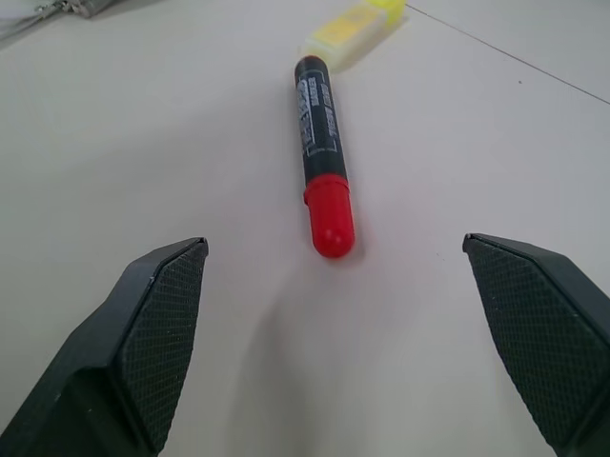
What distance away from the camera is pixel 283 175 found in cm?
16.7

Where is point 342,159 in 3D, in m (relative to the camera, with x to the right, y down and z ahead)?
(0.018, -0.029, 0.162)

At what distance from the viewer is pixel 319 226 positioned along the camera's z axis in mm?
139

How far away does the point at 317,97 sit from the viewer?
0.182 meters

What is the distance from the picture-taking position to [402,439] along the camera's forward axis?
0.341 ft

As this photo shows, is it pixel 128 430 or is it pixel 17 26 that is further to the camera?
pixel 17 26

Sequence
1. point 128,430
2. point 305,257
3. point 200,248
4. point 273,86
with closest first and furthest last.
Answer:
point 128,430, point 200,248, point 305,257, point 273,86

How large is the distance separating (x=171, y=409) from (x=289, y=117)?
0.154 metres

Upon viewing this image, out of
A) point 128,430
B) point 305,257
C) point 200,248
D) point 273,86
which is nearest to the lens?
point 128,430

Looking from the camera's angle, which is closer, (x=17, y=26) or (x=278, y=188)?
(x=278, y=188)

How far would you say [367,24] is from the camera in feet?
0.780

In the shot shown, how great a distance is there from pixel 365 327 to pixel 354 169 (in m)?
0.078

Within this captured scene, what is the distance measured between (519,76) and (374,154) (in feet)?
0.442

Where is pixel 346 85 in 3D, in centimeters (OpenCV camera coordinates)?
(2.7, -8.2, 21.6)

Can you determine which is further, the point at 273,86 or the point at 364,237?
the point at 273,86

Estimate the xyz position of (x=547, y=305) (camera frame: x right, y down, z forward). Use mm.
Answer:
(45, 14, 68)

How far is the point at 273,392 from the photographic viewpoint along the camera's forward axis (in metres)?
0.109

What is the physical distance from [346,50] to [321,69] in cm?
3.8

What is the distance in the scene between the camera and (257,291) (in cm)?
12.9

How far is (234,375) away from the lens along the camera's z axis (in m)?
0.109

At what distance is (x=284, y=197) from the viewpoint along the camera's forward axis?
0.523 feet

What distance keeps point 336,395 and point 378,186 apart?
94mm
